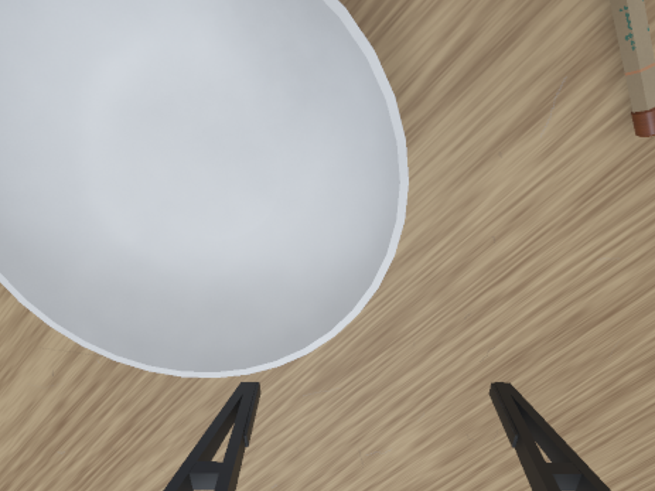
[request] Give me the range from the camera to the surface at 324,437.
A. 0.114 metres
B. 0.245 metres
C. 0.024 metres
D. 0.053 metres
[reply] B.
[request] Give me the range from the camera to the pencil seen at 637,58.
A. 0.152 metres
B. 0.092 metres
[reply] A.
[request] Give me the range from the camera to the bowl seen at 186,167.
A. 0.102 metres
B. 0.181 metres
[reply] B.
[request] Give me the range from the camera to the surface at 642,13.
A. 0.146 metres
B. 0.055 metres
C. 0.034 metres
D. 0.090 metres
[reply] A.
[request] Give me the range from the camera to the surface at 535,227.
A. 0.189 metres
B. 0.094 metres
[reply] A.
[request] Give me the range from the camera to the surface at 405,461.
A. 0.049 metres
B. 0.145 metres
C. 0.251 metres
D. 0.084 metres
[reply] C.
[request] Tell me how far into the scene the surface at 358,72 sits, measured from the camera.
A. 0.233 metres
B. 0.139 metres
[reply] B.
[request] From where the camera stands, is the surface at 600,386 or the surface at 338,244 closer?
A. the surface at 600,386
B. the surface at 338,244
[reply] B.
